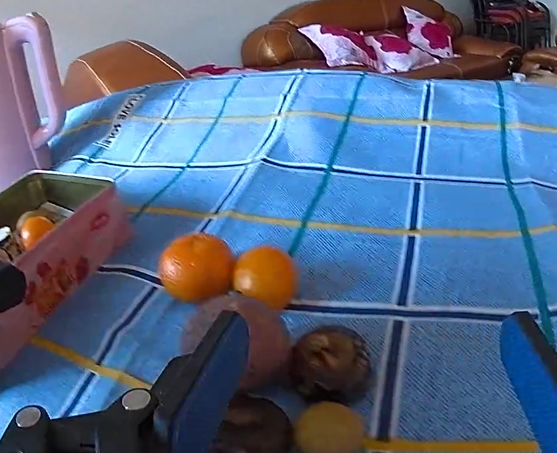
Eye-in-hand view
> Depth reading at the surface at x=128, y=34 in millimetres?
2127
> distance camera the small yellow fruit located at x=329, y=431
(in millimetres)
142
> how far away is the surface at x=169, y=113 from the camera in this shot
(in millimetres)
492
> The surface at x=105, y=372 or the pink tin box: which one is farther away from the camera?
pink tin box
